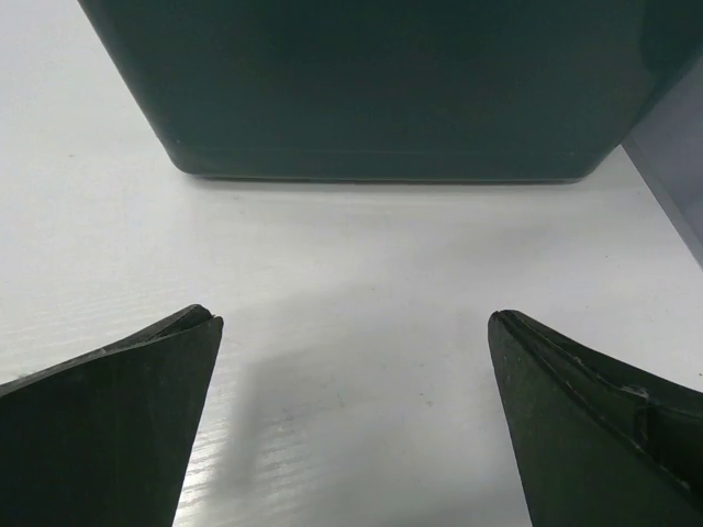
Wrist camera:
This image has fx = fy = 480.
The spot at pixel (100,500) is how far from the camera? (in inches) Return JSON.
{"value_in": 3.4}

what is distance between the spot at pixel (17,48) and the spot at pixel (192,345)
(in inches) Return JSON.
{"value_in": 9.8}

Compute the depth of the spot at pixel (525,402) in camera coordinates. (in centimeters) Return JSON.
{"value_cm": 11.7}

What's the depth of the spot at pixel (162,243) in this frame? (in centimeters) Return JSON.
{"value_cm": 21.7}

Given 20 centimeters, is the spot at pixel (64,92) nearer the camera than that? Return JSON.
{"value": false}

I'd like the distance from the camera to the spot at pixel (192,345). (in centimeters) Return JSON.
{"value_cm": 12.9}

